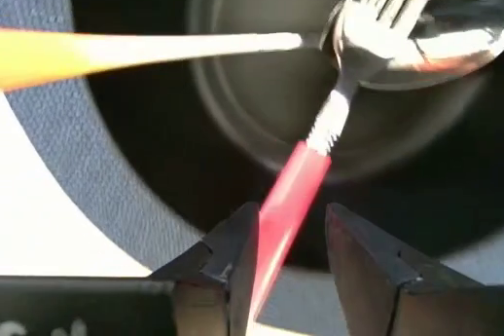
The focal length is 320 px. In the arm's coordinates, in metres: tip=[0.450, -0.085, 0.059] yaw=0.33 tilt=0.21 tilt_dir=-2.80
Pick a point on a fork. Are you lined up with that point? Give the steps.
Fork: at (286, 204)
Where the gripper would land: (292, 218)
Gap right in the picture ≈ -0.001 m
Gap up in the picture ≈ 0.009 m
Picture right, in the arm's axes = (cos(yaw), sin(yaw)) = (cos(0.33), sin(0.33)) = (0.946, 0.324)
Picture up, in the arm's axes = (-sin(yaw), cos(yaw)) = (-0.324, 0.946)
Move = gap right × picture right + gap up × picture up = -0.001 × (0.946, 0.324) + 0.009 × (-0.324, 0.946) = (-0.004, 0.008) m
Goal = tip + move = (0.450, -0.085) + (-0.004, 0.008) = (0.446, -0.077) m
Length of the move = √((-0.004)² + 0.008²) = 0.009 m
Lined up (within 0.02 m)? 0.009 < 0.02, so yes
